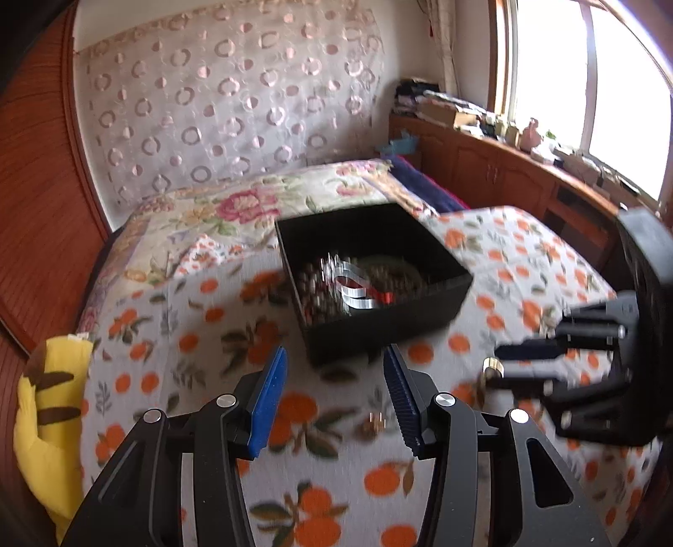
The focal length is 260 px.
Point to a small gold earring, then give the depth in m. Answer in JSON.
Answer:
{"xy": [372, 423], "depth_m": 0.153}

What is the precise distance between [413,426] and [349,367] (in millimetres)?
118

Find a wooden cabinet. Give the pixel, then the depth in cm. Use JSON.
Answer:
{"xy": [505, 168], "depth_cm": 110.3}

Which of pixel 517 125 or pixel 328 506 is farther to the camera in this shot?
pixel 517 125

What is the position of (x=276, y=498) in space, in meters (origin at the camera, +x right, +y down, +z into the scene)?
(-0.036, 0.130, 0.115)

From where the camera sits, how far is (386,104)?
1777 millimetres

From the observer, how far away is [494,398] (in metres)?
0.16

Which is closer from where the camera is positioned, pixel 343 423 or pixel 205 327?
pixel 343 423

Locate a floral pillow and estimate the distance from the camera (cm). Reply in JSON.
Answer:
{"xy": [253, 201], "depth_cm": 99.5}

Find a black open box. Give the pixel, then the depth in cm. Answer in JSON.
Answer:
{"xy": [379, 333], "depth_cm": 17.5}

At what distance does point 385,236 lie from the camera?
26.7cm

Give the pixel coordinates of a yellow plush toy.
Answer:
[46,421]

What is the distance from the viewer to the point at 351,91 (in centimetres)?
160.6

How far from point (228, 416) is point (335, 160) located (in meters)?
2.20

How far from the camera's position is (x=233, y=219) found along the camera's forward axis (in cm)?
90.6

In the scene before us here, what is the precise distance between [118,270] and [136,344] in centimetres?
63.9

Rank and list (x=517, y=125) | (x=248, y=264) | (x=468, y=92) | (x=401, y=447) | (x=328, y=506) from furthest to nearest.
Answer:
(x=468, y=92) > (x=517, y=125) > (x=248, y=264) > (x=401, y=447) > (x=328, y=506)

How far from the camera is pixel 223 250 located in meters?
0.74

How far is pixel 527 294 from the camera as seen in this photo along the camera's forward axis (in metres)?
0.23

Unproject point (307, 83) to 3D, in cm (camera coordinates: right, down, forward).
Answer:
(-21.1, -150.5, 148.0)

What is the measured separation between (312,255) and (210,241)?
0.64 m

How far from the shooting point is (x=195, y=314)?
0.731 ft
